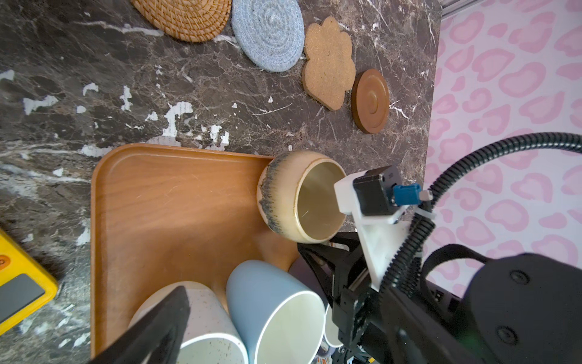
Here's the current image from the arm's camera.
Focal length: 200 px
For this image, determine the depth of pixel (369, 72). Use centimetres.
37.1 cm

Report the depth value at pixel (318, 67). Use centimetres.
30.7 cm

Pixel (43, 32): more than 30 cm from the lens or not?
no

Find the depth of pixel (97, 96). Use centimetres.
17.7 cm

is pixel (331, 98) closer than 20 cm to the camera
no

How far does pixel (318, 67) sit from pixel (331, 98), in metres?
0.048 m

